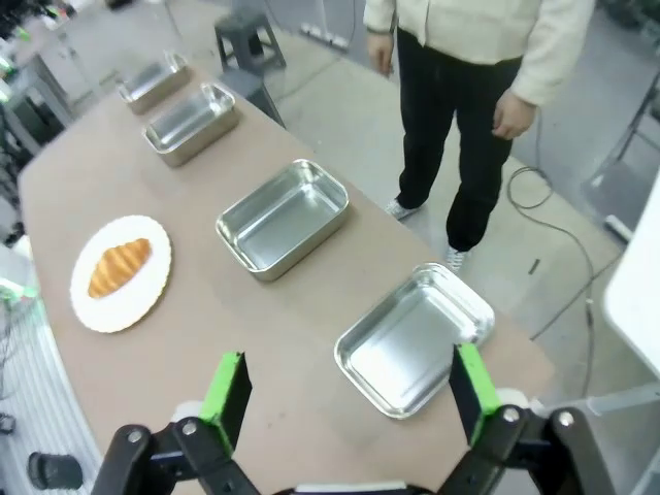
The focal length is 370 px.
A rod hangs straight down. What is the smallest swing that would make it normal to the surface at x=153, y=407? 0°.
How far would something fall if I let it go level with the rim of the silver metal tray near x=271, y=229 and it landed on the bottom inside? 2.1 in.
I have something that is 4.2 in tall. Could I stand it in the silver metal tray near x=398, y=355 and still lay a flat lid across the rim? No.
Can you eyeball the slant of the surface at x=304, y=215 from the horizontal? 1°.
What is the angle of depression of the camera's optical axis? 61°.
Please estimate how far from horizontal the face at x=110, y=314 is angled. 7°.
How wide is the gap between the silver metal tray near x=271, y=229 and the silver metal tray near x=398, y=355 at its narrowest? 4.9 in.
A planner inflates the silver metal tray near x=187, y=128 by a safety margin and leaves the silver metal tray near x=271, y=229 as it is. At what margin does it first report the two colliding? 7.6 in.
